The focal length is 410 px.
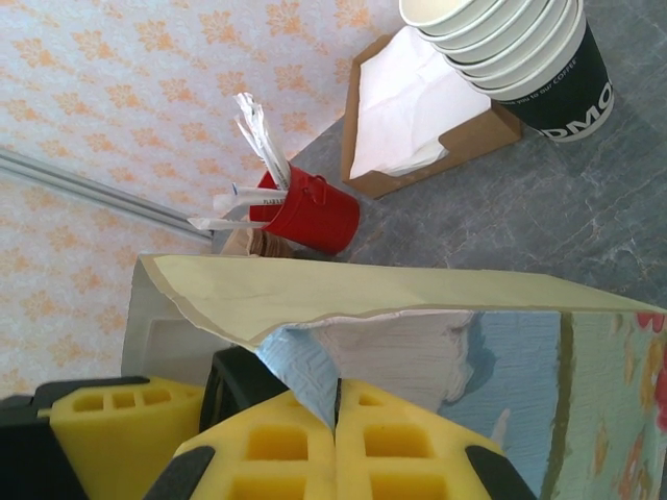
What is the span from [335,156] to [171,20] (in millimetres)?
297

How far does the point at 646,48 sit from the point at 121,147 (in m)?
0.802

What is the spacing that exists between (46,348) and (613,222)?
873 mm

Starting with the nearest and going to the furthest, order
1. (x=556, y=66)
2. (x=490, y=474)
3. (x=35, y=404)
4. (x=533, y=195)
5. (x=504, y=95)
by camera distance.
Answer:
(x=490, y=474) < (x=35, y=404) < (x=556, y=66) < (x=504, y=95) < (x=533, y=195)

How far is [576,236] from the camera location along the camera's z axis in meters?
0.329

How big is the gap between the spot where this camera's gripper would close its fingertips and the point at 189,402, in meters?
0.095

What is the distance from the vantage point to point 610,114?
33.9cm

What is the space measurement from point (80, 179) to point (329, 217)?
63.0 centimetres

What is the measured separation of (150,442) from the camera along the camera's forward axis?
15.4 centimetres

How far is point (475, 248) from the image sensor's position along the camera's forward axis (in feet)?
1.311

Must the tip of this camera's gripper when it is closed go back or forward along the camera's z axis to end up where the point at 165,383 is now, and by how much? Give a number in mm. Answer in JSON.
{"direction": "forward", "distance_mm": 78}

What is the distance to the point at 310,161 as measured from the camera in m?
0.710

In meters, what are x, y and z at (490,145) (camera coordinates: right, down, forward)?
(0.154, -0.102, 0.410)

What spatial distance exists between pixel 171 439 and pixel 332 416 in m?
0.116

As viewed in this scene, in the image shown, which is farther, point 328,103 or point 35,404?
point 328,103

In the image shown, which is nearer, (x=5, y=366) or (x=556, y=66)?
(x=556, y=66)

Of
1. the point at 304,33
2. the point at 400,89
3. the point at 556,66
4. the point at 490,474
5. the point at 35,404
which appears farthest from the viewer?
the point at 304,33

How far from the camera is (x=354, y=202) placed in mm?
562

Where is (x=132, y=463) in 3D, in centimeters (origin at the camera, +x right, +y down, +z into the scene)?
(-7.8, 8.2, 15.3)

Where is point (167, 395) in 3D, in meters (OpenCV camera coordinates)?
(-0.070, 0.061, 0.167)

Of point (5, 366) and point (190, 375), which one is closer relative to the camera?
point (190, 375)

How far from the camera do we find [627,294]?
290mm

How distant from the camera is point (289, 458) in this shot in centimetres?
7.3

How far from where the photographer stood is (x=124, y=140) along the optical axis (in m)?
0.758

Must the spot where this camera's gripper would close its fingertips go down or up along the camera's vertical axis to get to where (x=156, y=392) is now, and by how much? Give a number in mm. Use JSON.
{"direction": "down", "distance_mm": 24}

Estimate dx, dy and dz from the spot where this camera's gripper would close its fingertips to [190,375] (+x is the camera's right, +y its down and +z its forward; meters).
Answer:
(-0.066, 0.022, 0.086)

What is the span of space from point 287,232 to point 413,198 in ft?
0.530
